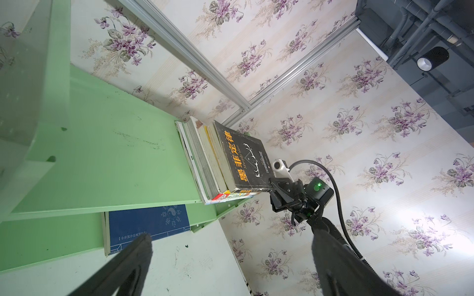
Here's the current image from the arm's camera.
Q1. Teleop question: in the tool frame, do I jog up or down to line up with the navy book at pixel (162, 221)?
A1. down

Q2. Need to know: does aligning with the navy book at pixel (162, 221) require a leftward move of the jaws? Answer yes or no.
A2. yes

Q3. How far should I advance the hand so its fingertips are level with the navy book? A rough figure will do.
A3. 0.20 meters

